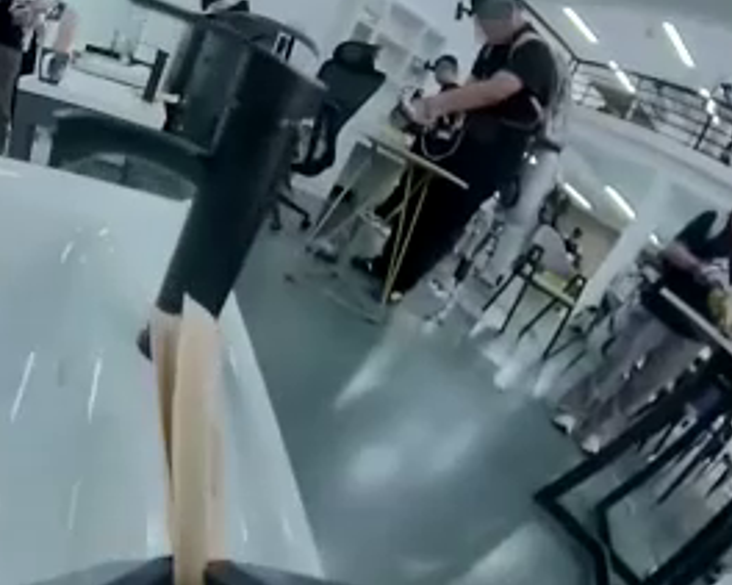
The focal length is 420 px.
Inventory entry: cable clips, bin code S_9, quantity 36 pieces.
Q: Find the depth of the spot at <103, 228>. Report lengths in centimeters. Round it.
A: Around 36 centimetres.
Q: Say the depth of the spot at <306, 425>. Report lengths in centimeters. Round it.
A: The camera is 110 centimetres from the spot at <306, 425>.
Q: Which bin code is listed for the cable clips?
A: The bin code is S_9.
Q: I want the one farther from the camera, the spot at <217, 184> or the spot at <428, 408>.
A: The spot at <428, 408>, by depth.
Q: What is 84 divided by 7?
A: It is 12.
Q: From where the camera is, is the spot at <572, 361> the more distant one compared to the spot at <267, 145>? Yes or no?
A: yes
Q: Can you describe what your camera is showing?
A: A tilted view of a bright indoor workspace, with a black object and pale tan pieces close up by a glossy white surface, and people at tables in the background.
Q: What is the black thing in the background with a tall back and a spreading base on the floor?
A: It is an office chair.
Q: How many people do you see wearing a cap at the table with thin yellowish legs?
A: There is one person wearing a cap there.
